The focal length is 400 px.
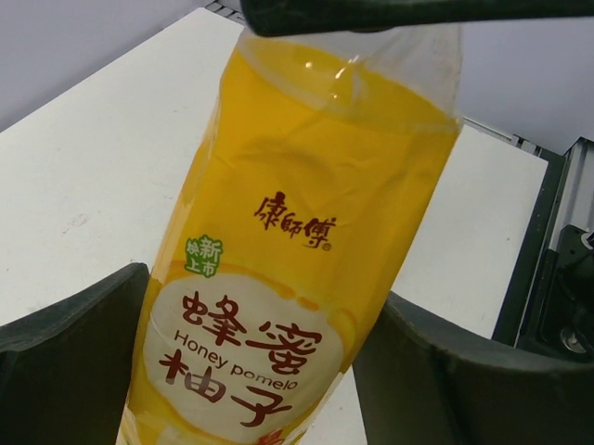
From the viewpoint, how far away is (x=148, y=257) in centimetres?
47.2

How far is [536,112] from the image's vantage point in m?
0.708

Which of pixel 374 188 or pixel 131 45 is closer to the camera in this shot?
pixel 374 188

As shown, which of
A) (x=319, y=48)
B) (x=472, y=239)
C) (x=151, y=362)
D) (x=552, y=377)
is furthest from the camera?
(x=472, y=239)

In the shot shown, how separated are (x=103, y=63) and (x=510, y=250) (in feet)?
2.295

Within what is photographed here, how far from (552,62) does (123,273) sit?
2.400ft

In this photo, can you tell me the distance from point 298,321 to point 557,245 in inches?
23.96

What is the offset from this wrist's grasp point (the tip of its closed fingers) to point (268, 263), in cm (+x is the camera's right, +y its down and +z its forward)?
(1.4, -1.1, -7.1)

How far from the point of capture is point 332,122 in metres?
0.069

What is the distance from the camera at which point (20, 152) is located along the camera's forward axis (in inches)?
20.73

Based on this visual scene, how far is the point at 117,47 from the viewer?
0.674m

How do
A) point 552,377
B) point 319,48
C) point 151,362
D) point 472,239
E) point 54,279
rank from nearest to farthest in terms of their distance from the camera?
point 552,377 < point 319,48 < point 151,362 < point 54,279 < point 472,239

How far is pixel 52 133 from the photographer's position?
55.4 centimetres

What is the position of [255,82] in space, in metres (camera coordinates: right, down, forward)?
(-0.007, -0.025, 0.071)

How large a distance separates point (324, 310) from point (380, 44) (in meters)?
0.050

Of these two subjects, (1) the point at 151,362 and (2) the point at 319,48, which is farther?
(1) the point at 151,362

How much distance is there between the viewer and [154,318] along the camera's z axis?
8.7 centimetres

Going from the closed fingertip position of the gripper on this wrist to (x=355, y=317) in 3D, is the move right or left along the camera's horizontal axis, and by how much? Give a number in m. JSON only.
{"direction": "right", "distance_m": 0.032}

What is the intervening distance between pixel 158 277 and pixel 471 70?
0.756 m

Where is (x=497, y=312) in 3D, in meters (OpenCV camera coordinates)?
(0.240, 0.110, 0.507)

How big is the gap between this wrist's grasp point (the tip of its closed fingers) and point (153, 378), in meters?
0.062

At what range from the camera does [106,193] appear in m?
0.514

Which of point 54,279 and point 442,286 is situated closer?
point 54,279

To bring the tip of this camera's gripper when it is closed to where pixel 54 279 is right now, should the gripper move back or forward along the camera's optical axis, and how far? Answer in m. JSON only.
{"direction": "forward", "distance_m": 0.287}

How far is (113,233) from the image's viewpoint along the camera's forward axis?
1.583 feet

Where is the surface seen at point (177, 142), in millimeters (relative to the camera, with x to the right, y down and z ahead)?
(-178, -119, 584)
